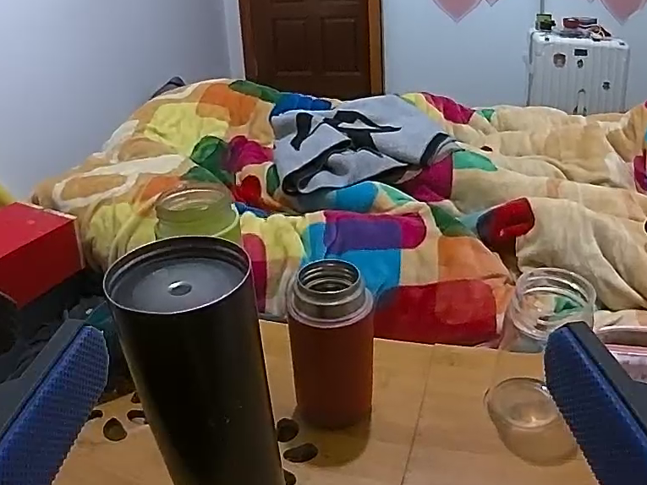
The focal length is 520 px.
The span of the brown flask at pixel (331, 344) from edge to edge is 5.8 centimeters.
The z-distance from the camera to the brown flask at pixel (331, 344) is 34.1 centimeters.
